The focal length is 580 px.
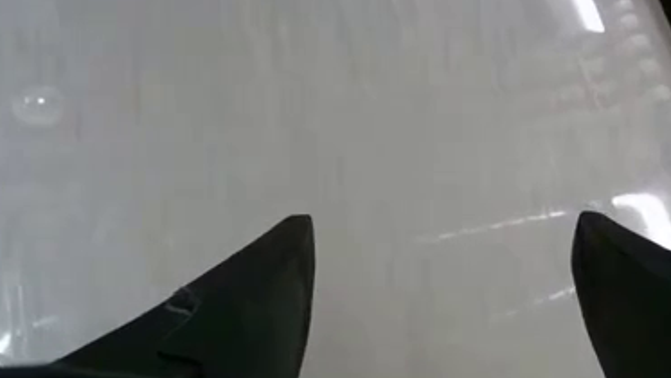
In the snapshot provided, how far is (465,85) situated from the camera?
311mm

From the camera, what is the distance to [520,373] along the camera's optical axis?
0.271 meters

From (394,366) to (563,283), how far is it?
10.2cm

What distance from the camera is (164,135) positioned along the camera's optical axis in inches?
9.99

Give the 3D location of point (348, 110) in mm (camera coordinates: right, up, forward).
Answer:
(7, 38, 284)

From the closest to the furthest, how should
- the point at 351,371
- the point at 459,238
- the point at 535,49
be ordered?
1. the point at 351,371
2. the point at 459,238
3. the point at 535,49

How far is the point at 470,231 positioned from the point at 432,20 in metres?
0.120

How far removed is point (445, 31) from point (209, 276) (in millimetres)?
266

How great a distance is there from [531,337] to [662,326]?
0.217 meters

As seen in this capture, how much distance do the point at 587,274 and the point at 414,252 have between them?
0.582 ft

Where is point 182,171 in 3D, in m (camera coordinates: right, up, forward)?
(-0.062, 0.008, 0.252)

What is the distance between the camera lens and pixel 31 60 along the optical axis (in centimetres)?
24.7

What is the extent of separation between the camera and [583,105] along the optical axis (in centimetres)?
33.5

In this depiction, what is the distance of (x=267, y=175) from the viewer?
0.262m

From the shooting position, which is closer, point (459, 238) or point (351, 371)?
point (351, 371)

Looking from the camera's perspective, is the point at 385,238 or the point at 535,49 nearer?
the point at 385,238

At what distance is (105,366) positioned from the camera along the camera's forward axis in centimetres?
6.2

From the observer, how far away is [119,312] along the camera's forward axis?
0.230 metres

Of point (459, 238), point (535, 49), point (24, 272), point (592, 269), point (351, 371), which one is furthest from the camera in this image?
point (535, 49)

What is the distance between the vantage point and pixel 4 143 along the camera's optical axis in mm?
235

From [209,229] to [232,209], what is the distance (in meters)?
0.013

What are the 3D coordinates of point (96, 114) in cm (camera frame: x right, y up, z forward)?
(-9.6, 3.1, 24.8)

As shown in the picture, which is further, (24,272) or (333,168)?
(333,168)
